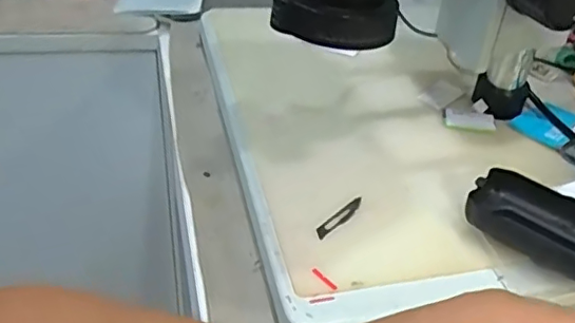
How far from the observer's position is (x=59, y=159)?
2.263 feet

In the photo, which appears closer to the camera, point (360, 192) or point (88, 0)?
point (360, 192)

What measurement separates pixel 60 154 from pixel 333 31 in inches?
16.65

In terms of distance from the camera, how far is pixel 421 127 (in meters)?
0.472

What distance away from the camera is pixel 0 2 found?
2.118 feet

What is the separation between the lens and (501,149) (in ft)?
1.495

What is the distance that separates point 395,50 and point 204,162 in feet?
0.678

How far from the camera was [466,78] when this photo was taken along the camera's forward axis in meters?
0.524

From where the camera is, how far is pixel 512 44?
0.443 meters

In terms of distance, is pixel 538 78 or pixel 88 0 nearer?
pixel 538 78

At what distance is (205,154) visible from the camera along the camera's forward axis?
459 millimetres

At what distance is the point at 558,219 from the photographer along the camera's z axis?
370mm

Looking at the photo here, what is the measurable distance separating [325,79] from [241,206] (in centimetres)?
15.3

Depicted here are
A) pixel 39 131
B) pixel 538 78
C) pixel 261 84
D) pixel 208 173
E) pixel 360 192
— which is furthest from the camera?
pixel 39 131

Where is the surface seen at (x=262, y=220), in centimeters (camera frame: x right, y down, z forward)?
(-1.5, 3.7, 38.1)

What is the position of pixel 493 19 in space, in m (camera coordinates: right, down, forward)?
(0.138, -0.094, 0.405)

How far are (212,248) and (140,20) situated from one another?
31.6 centimetres

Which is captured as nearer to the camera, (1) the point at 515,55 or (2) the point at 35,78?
(1) the point at 515,55

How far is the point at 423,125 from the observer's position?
47.3cm

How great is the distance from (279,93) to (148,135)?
0.237 metres

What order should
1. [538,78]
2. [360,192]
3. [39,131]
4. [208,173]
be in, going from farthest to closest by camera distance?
1. [39,131]
2. [538,78]
3. [208,173]
4. [360,192]

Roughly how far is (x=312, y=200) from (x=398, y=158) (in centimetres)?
8.7

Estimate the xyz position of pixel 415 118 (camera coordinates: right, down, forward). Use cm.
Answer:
(10.2, -3.4, 48.0)
